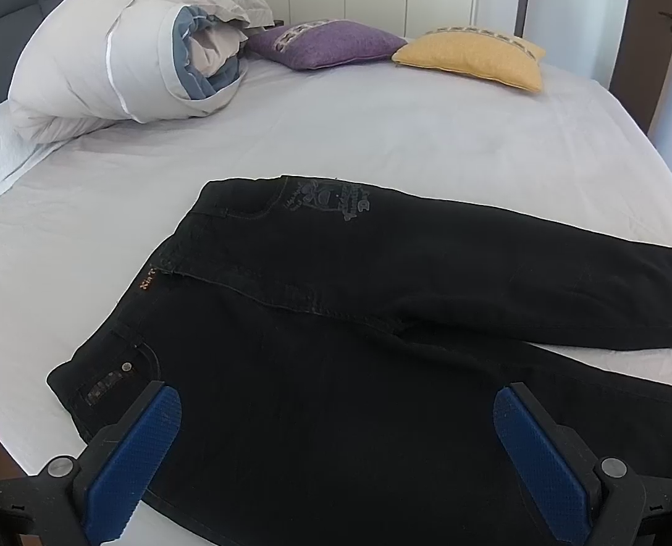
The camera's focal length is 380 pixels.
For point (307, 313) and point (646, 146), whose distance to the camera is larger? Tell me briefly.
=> Point (646, 146).
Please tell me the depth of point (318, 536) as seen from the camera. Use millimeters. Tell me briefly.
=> Maybe 213mm.
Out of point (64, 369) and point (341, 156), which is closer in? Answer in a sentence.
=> That's point (64, 369).
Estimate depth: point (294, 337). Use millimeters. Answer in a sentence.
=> That's 330mm.
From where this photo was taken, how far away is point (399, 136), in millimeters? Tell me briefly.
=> Roughly 666mm.
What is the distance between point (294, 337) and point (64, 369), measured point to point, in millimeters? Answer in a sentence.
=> My estimate is 237mm.
